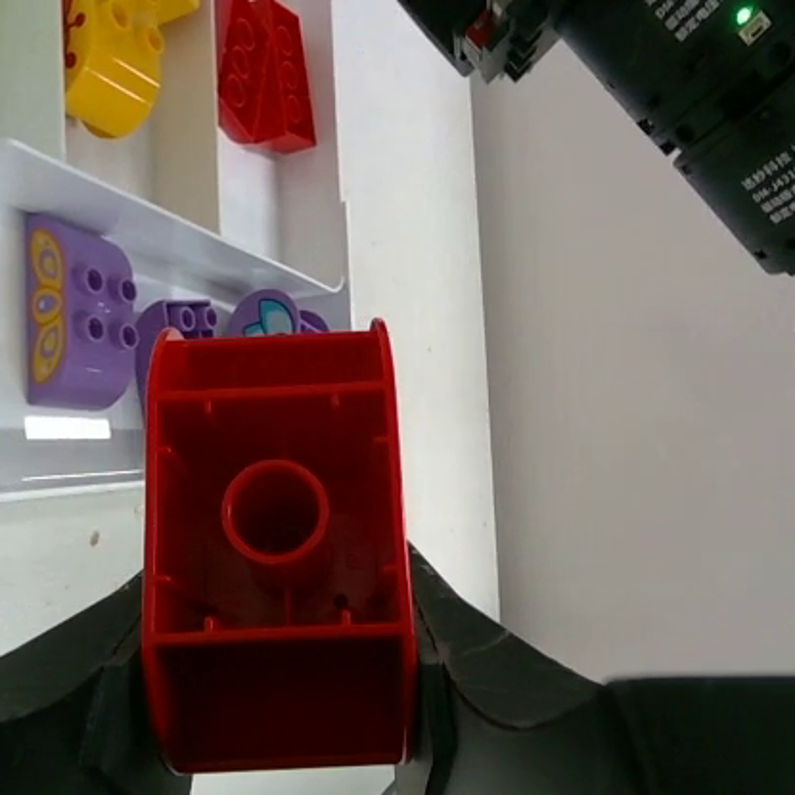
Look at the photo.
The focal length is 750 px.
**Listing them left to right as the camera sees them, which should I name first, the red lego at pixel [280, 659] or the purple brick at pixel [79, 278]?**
the purple brick

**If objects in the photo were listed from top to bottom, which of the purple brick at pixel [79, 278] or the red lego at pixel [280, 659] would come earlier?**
the purple brick

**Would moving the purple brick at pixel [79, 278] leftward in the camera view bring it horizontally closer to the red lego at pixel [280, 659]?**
no

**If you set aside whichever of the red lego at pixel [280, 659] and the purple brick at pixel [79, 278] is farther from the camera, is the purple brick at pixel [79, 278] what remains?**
no

